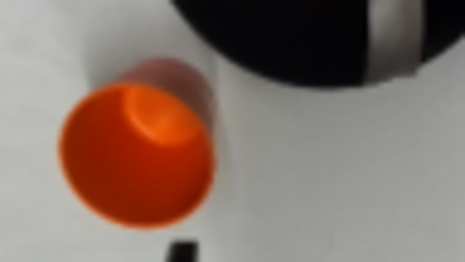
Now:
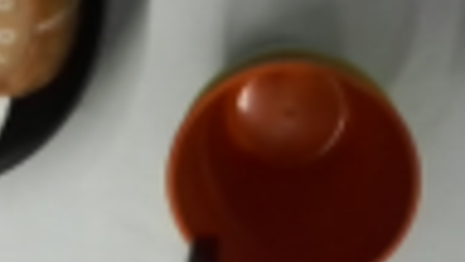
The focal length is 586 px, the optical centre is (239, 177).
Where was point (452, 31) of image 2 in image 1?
out of view
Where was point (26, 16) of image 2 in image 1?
out of view
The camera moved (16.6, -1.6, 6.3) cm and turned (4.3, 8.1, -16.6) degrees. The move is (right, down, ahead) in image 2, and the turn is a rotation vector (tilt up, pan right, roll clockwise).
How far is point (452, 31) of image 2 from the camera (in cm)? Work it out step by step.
Same point in image 1: out of view, so can't triangulate
Depth ≈ 25.8 cm
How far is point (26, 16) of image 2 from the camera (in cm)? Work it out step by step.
Same point in image 1: out of view, so can't triangulate
Depth ≈ 20.2 cm
